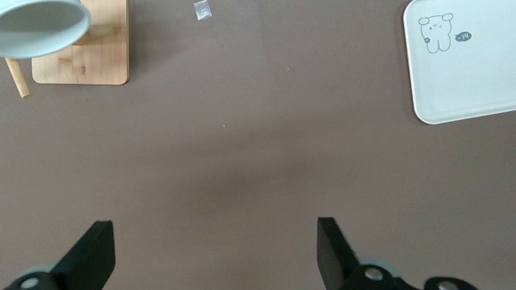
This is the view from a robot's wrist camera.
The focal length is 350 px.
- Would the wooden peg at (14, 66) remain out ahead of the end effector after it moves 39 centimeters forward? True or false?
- false
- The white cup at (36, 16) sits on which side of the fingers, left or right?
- left
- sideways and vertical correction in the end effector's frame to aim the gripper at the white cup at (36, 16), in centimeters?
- 17.7 centimeters to the left, 12.2 centimeters up
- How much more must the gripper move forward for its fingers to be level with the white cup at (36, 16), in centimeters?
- about 16.1 centimeters
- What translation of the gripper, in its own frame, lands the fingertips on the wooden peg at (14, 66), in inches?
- 8.7 inches to the left, 3.0 inches up, 7.6 inches forward
